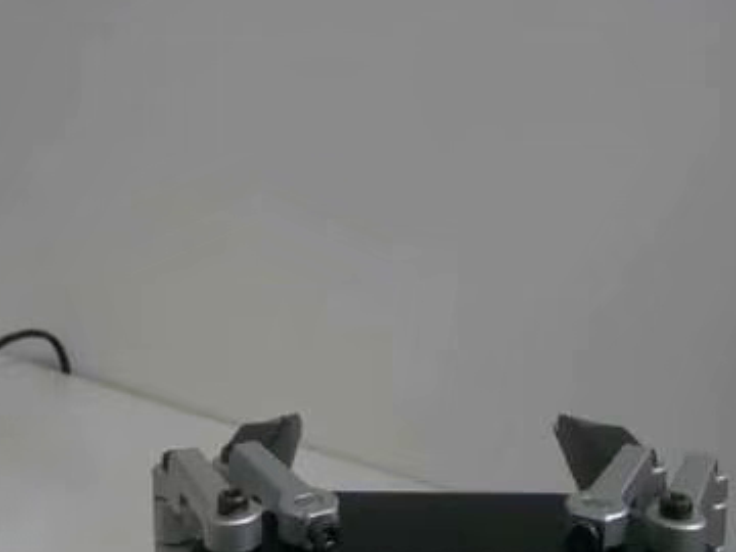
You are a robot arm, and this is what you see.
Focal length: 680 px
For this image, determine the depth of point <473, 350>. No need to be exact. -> Approx. 517 mm.
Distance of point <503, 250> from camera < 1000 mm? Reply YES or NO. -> YES.
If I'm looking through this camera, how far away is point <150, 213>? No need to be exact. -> Approx. 583 mm.
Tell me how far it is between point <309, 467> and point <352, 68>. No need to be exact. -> Approx. 312 mm.
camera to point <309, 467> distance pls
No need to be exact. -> Approx. 538 mm.
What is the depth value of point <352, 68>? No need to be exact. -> Approx. 518 mm.
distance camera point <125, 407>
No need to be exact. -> Approx. 577 mm.
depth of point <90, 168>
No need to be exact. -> Approx. 594 mm.
